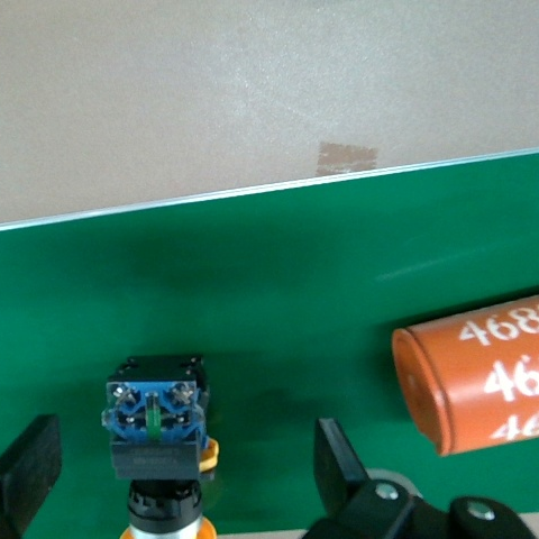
Determine the vertical component, in the gripper camera image, of the yellow-capped button seen at (151, 421)'s offset from the gripper's pointing line. up: 1.3 cm
How far do the fingertips need to slide left or right to match up with the yellow-capped button seen at (151, 421)? left: 1.2 cm
